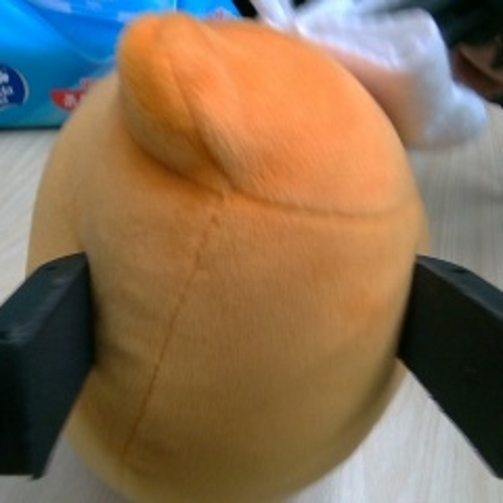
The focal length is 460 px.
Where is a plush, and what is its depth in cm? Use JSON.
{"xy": [231, 193], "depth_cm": 7.3}
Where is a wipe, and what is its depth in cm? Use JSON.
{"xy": [384, 42], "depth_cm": 11.3}
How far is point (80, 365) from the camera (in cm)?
8.2
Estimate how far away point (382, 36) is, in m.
0.114
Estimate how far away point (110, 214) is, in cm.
8.1
